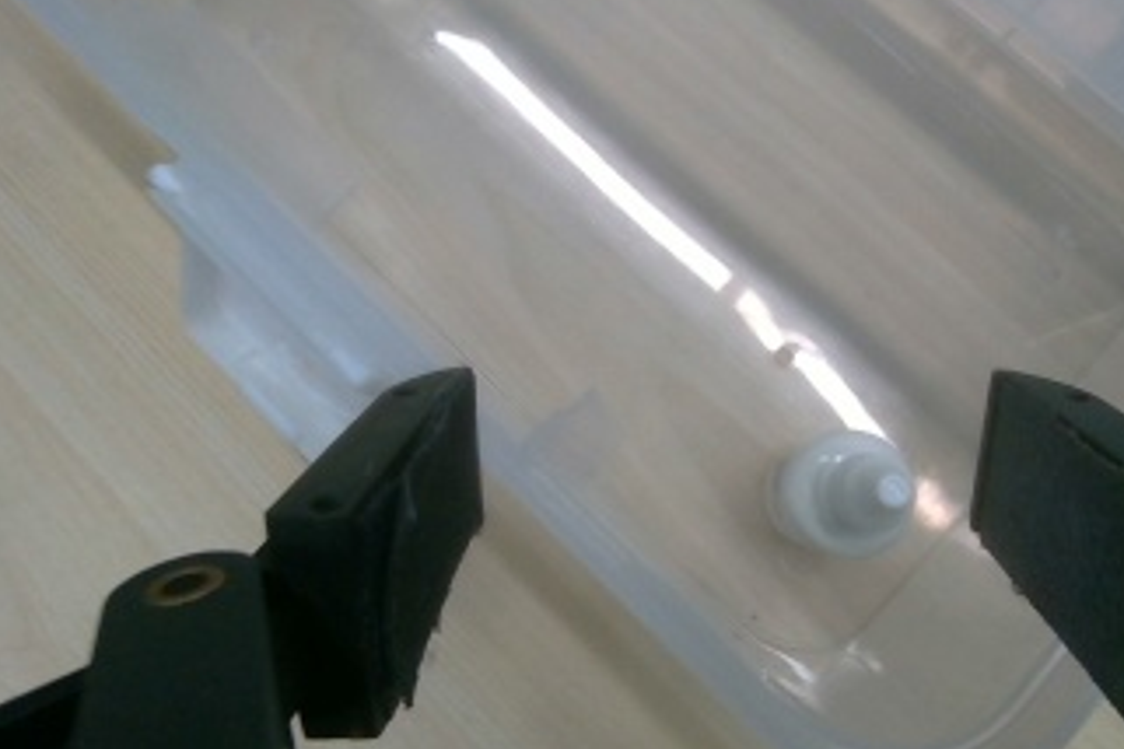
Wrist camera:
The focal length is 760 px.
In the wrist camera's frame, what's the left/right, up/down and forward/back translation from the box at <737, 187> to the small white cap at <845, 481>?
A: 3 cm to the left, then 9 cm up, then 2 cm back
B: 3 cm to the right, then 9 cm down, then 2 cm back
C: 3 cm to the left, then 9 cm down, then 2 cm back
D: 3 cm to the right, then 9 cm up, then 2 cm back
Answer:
B
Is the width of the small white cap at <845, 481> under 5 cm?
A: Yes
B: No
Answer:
A
